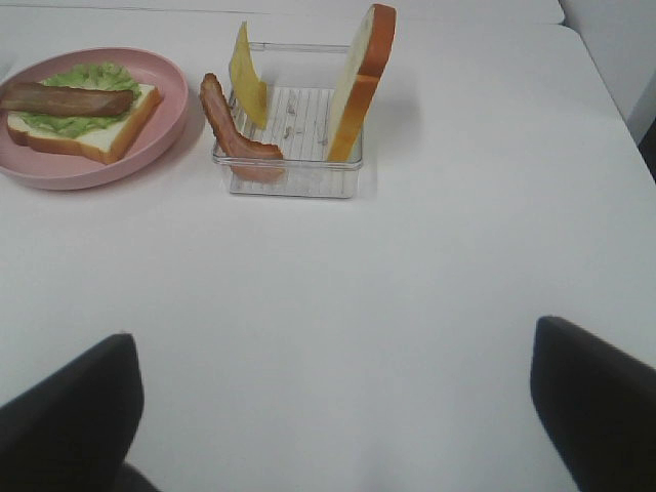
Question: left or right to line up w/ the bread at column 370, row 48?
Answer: Easy: right.

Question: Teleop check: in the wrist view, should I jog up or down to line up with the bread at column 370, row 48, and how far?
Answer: 5.9 centimetres up in the wrist view.

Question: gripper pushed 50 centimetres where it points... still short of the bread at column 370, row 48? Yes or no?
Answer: no

